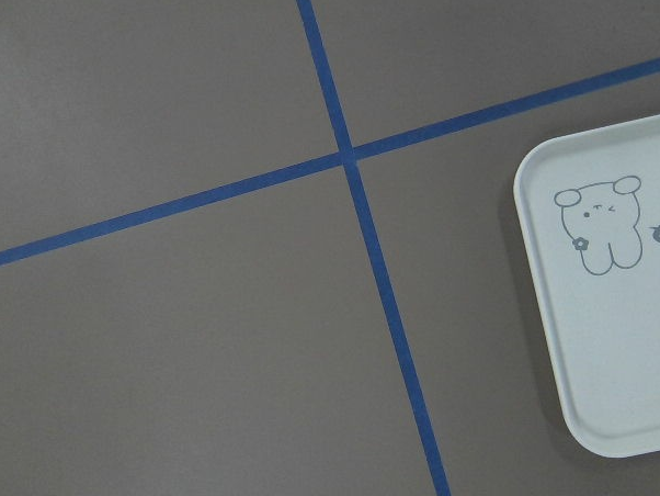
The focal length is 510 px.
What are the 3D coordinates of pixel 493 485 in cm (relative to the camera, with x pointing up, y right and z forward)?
(-16.9, 11.6, 36.0)

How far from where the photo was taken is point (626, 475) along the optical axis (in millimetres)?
354

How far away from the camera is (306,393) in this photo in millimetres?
370

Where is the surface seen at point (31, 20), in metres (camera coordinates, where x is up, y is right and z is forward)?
(0.173, -0.227, 0.386)

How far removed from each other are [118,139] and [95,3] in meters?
0.10

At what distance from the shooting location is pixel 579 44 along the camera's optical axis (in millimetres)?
361

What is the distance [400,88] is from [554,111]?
10.9 centimetres

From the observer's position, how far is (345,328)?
36.8cm

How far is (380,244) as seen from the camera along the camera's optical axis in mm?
368

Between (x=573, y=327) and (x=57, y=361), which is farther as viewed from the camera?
(x=57, y=361)

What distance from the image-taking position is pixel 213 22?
378mm

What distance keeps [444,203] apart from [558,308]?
108 mm

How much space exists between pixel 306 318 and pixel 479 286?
0.414ft

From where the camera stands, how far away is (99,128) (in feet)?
1.25

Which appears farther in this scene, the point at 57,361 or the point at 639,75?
the point at 57,361

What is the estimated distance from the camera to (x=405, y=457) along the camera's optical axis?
36.4 centimetres

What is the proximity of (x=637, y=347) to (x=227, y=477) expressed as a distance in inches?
12.06

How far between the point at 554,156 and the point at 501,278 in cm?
9.2

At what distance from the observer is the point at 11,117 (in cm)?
38.6

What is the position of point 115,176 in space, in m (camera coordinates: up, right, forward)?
(0.054, -0.160, 0.381)
